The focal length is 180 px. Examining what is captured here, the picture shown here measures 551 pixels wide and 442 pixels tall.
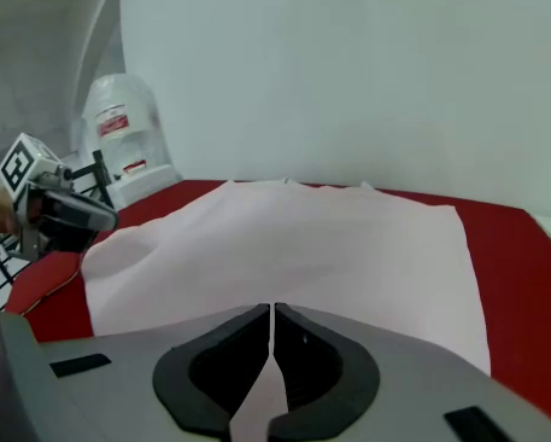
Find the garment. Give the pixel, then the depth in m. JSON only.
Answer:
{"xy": [299, 237], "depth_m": 0.263}

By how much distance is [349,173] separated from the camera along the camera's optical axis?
16.66 inches

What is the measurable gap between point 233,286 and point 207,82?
0.627 metres

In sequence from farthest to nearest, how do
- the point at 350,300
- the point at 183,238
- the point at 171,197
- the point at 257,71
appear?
the point at 171,197, the point at 257,71, the point at 183,238, the point at 350,300

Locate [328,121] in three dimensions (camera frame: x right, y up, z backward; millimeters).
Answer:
(126, 234, -387)

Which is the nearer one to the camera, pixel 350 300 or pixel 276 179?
pixel 350 300

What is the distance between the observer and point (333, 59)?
1.012ft

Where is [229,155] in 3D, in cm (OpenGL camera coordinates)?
(-15.6, 22.5, -58.7)

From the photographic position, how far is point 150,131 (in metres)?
0.660

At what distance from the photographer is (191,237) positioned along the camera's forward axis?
29.3cm

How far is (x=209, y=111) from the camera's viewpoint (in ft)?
1.778

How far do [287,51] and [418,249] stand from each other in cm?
48.9

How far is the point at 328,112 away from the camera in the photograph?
37.7cm

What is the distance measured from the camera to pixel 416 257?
180 mm

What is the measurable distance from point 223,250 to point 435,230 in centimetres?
29.7

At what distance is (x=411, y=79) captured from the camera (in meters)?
0.254

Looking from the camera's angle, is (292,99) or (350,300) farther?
(292,99)

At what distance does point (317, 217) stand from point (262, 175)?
0.311 m
